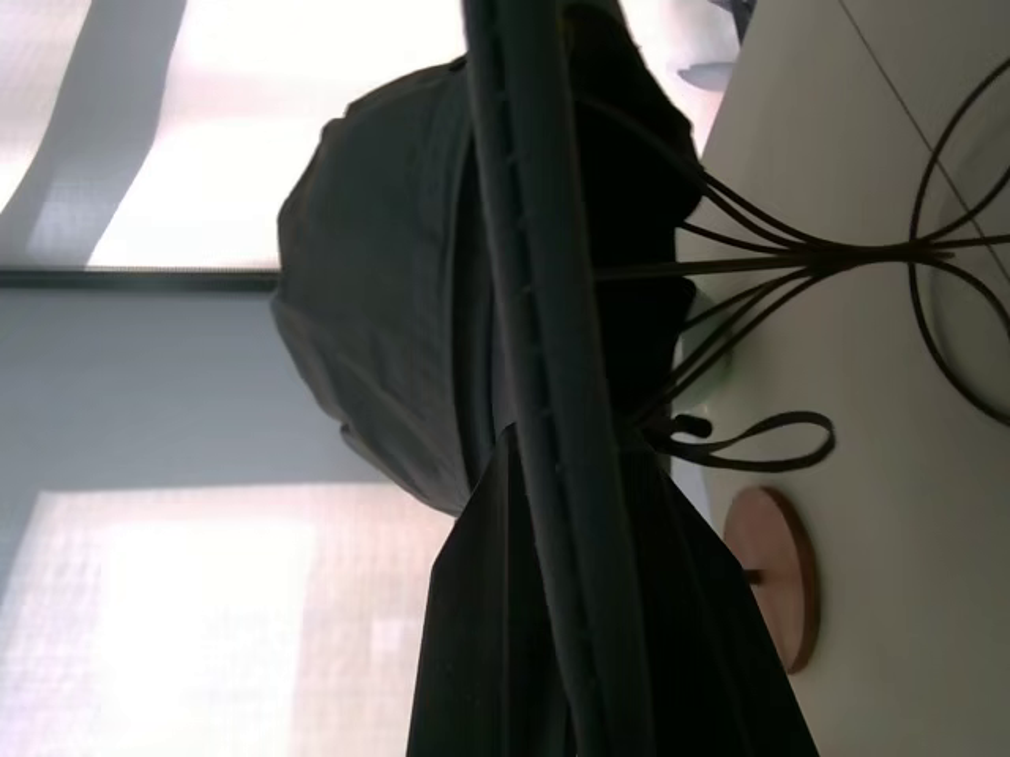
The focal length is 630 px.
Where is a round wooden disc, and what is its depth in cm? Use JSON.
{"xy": [781, 574], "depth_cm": 45.3}
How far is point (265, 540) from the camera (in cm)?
76.7
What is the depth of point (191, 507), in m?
0.775
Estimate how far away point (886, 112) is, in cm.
36.4
